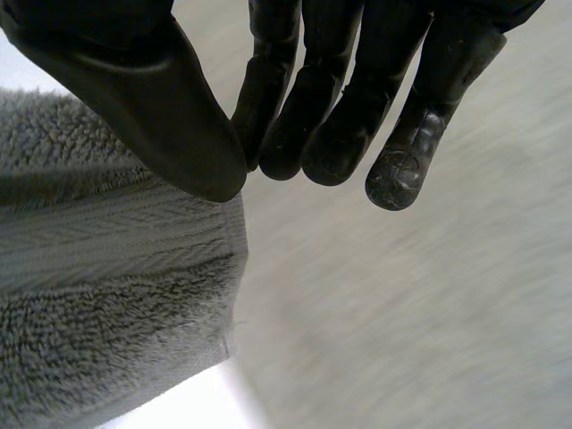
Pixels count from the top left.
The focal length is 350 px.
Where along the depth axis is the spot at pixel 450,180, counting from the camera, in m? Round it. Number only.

0.52

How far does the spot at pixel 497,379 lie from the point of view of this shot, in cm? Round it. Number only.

51

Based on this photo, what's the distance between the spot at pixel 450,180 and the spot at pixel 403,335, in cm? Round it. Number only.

25

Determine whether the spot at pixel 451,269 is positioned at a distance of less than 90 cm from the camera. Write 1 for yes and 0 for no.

1

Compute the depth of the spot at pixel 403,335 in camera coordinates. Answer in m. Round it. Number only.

0.54

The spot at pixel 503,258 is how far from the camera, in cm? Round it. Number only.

50

